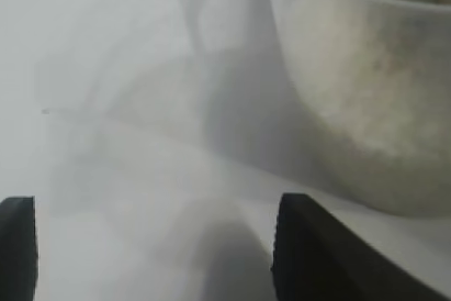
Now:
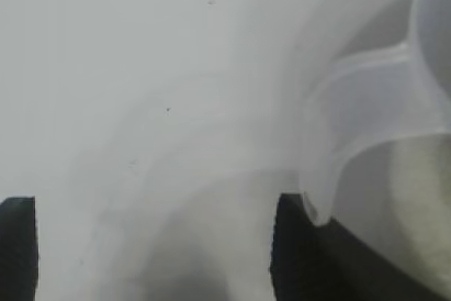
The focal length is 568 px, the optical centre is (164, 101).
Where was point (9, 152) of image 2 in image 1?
[15, 37]
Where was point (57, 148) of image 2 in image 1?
[57, 30]
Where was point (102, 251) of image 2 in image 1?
[100, 108]
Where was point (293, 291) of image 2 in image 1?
on the gripper
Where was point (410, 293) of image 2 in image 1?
on the gripper
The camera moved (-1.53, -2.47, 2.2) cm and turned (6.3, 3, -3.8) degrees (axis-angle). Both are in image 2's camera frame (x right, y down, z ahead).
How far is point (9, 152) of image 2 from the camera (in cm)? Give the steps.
Match in image 1: (15, 37)
Lens distortion: small
Corrected for the turn = (15, 37) rotated by (-6.3, -3, 3.8) degrees = (-13, 88)
Disparity in y = 88 - 152 = -64 px
Pixels from centre = 88 - 101 = -13 px
Depth = (focal length * move down - pixels from centre * move ahead) / disparity = (568 * (-2.47) - (-13) * 2.2) / (-64) = (-1402.96 - (-28.6)) / (-64) = -1374.36 / (-64) = 21.5 cm
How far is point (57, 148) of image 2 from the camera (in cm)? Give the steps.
Match in image 1: (57, 30)
Lens distortion: small
Corrected for the turn = (57, 30) rotated by (-6.3, -3, 3.8) degrees = (30, 84)
Disparity in y = 84 - 148 = -64 px
Pixels from centre = 84 - 101 = -17 px
Depth = (focal length * move down - pixels from centre * move ahead) / disparity = (568 * (-2.47) - (-17) * 2.2) / (-64) = (-1402.96 - (-37.4)) / (-64) = -1365.56 / (-64) = 21.3 cm
